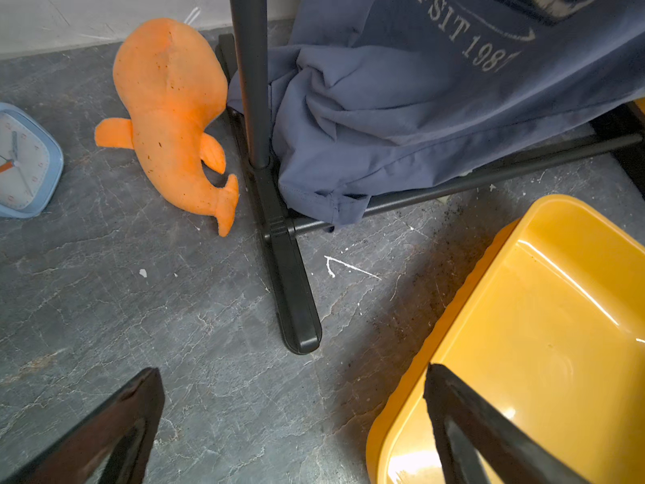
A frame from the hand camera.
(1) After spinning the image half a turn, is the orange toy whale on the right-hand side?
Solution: yes
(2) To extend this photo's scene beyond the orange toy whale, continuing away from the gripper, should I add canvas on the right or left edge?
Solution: left
